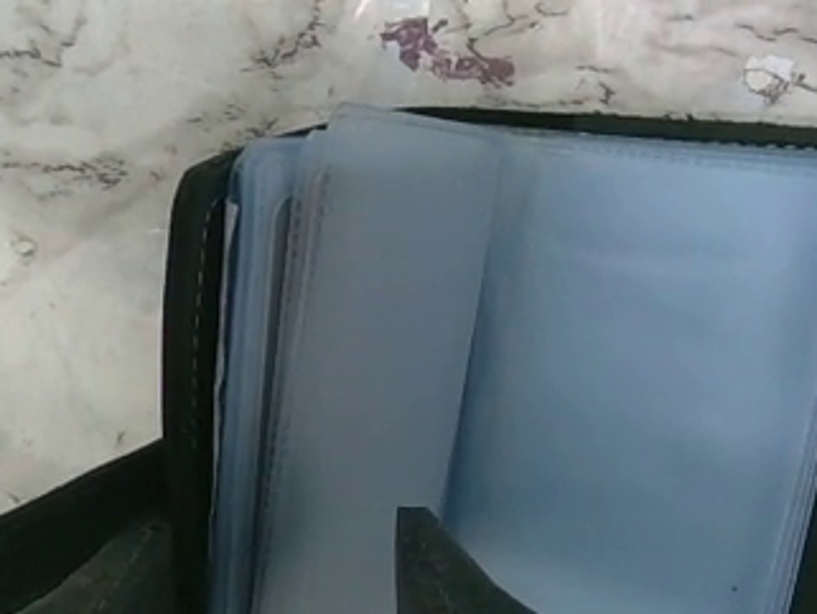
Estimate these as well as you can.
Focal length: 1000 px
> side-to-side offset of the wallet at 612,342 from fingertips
2.2 inches right
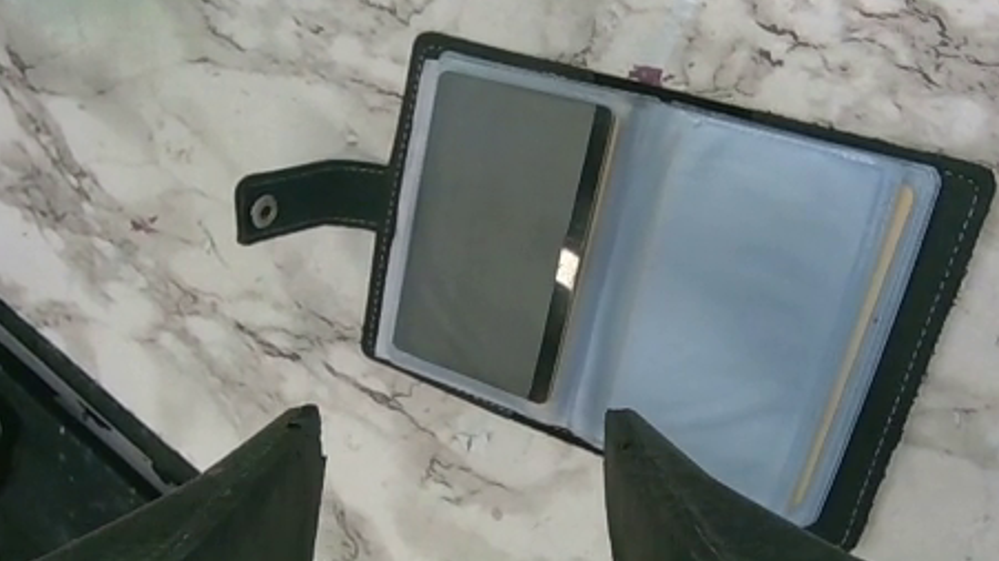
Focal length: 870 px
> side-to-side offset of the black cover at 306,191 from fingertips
1.9 inches left
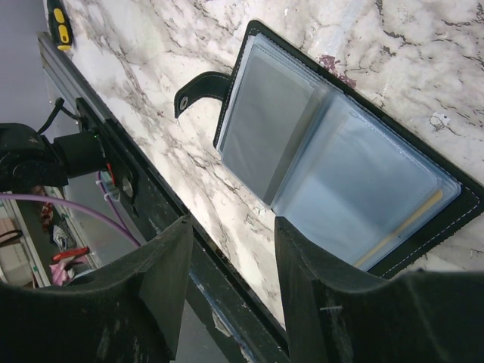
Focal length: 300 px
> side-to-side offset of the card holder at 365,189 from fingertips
2.7 inches right
